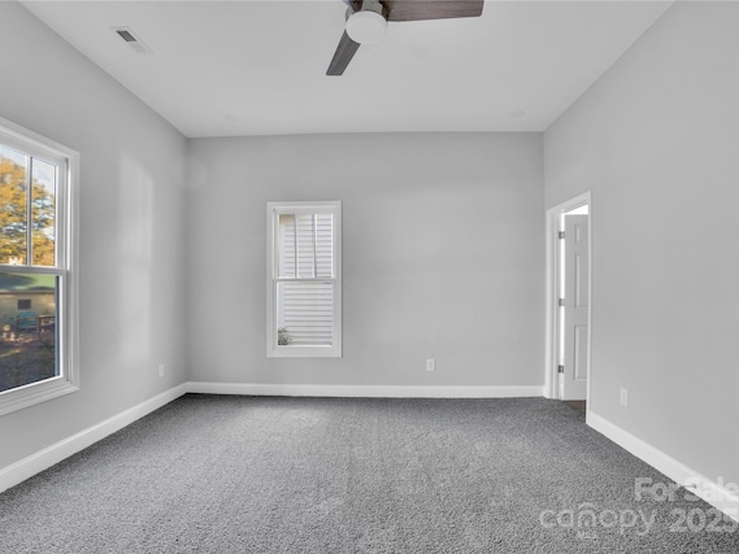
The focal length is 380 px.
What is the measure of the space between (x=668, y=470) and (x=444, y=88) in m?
3.14

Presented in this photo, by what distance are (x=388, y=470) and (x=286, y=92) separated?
3058 millimetres

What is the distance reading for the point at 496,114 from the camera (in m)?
3.80

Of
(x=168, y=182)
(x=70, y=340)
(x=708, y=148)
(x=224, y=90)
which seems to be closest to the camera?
(x=708, y=148)

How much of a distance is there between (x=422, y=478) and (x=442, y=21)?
2841mm

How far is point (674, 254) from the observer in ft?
7.94

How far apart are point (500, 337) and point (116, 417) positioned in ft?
12.1

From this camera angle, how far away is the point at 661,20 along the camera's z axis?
247cm

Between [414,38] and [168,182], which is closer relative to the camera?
[414,38]

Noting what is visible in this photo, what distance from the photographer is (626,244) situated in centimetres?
287

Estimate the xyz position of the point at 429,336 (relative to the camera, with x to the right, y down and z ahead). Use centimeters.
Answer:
(64, 64, 417)

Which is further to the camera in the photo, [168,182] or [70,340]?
[168,182]

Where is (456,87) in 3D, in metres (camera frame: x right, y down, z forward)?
(0.72, -1.59, 3.25)

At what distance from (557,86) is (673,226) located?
5.12 feet

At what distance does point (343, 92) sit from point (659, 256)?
2.64 meters

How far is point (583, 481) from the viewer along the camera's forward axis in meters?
2.38

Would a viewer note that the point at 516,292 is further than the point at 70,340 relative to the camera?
Yes

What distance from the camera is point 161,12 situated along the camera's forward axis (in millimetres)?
2295

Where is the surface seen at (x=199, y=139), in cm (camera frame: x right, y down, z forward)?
(-192, -155, 424)

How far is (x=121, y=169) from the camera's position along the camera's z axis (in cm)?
312

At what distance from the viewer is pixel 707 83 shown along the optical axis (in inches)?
85.8

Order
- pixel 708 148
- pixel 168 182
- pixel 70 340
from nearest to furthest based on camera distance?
pixel 708 148
pixel 70 340
pixel 168 182

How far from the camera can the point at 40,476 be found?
227cm
